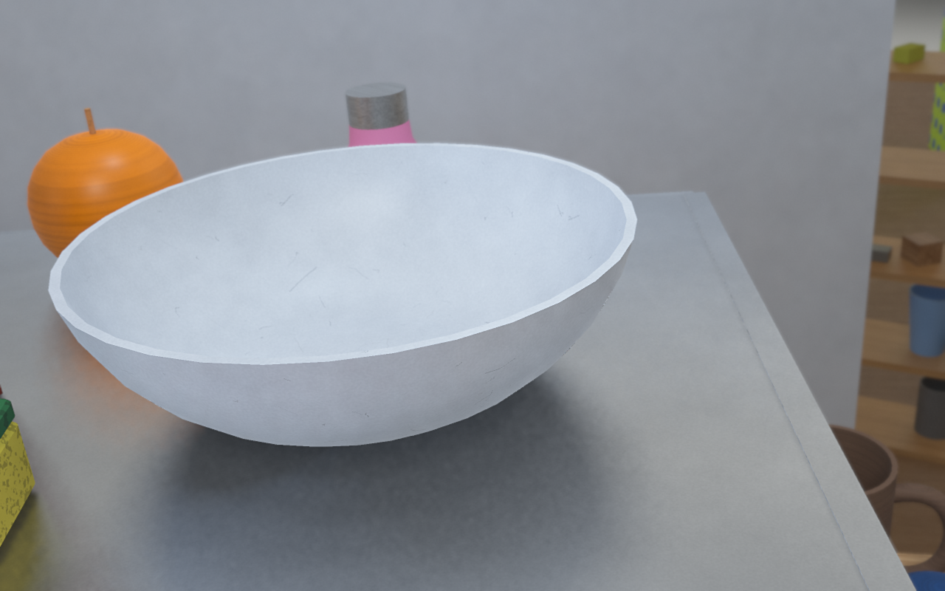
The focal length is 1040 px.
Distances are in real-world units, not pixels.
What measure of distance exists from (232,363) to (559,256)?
0.460 feet

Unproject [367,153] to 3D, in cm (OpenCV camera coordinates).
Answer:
(-3.9, -5.3, 38.7)

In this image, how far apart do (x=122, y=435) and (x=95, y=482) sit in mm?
24

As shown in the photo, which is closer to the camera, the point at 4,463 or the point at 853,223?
the point at 4,463

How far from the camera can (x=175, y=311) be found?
34.2cm

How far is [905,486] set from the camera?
0.563m

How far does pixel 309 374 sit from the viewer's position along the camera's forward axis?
237mm

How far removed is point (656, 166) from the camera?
0.921m

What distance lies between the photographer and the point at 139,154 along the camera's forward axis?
40.8cm

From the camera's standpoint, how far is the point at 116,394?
33.4cm

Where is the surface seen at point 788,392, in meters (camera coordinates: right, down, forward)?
(0.093, 0.029, 0.304)

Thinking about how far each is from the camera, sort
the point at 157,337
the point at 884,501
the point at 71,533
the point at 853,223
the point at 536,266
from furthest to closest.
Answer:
the point at 853,223, the point at 884,501, the point at 536,266, the point at 157,337, the point at 71,533

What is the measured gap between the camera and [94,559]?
0.257m

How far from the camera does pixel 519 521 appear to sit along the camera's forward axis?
0.259 metres

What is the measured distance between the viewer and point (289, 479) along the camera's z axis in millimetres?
283

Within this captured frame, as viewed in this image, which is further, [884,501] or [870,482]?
[870,482]

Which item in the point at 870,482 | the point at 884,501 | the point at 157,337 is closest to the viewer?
the point at 157,337

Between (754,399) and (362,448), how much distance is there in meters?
0.115

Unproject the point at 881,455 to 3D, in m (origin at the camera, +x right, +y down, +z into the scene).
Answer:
(0.229, 0.089, 0.579)

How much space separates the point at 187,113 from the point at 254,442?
0.743 m

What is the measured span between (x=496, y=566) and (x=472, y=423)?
0.210 ft

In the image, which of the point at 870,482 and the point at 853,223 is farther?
the point at 853,223
